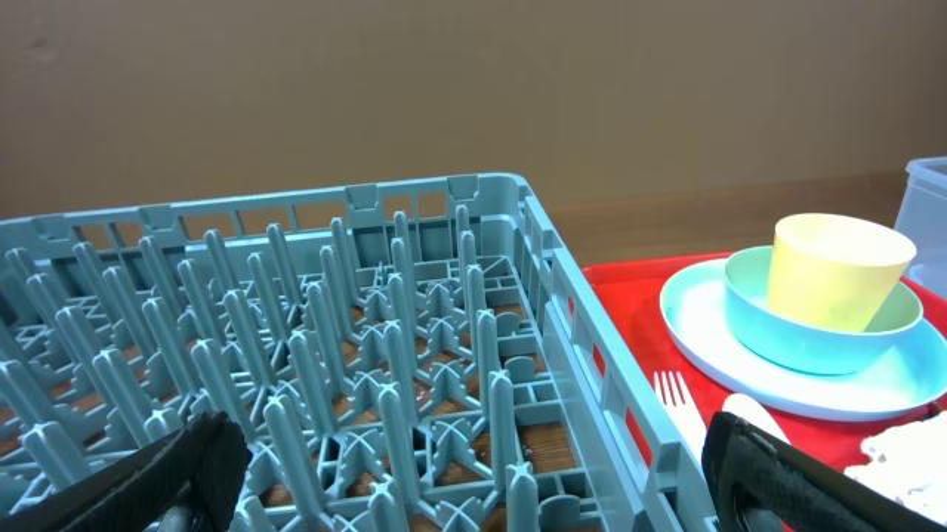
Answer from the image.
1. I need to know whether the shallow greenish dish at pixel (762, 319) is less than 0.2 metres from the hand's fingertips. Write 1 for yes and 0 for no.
0
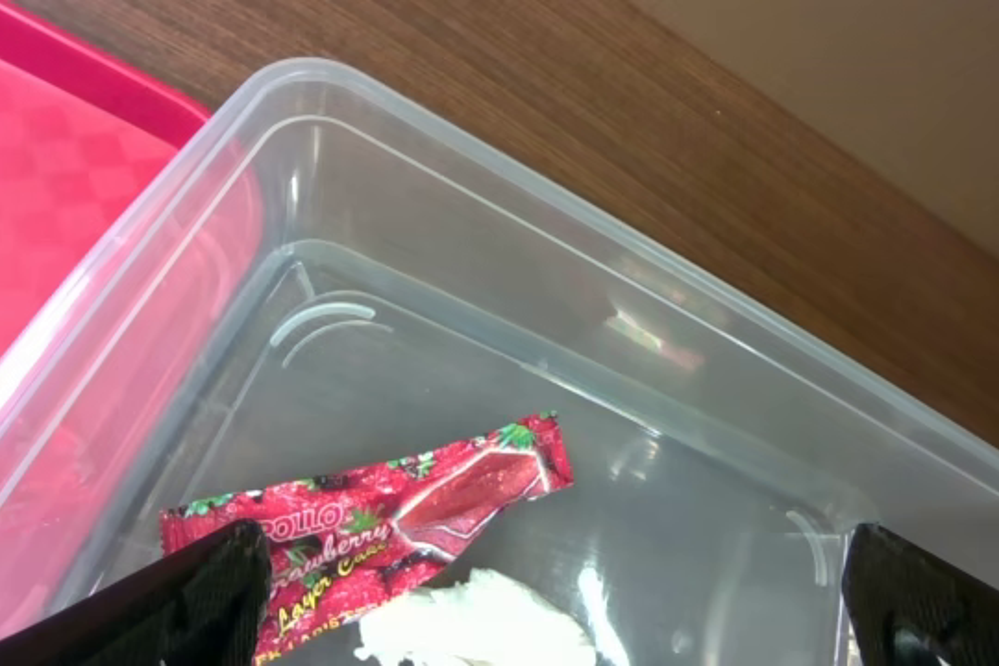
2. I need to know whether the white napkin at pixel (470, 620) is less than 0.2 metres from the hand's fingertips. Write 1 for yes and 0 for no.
1
